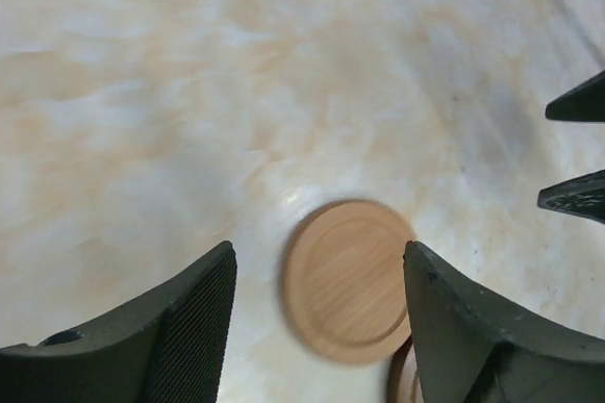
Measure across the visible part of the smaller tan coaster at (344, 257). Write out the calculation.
Actual span ≈ 8.8 cm
Edge pixels: (344, 361), (351, 201)
Span in pixels = √((351 − 344)² + (361 − 201)²) = 160 px
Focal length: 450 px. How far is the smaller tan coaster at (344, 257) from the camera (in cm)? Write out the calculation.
Distance = focal length × actual span / span in pixels = 450 × 8.8 / 160 = 24.8 cm
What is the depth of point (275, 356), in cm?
23.1
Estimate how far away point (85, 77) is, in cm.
20.7
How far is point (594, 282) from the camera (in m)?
0.338
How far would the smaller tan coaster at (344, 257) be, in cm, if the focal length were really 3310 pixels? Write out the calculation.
Distance = focal length × actual span / span in pixels = 3310 × 8.8 / 160 = 182.1 cm
